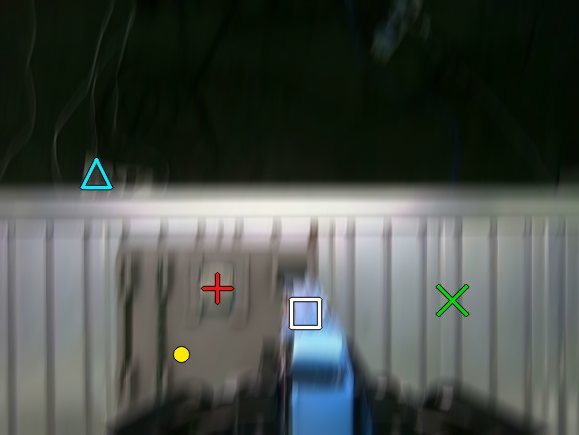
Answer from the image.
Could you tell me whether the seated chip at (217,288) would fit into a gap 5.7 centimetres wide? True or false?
true
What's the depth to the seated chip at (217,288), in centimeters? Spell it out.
thirty-six centimetres
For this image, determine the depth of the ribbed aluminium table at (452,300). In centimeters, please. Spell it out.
thirty-nine centimetres
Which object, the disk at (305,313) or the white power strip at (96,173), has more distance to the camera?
the white power strip
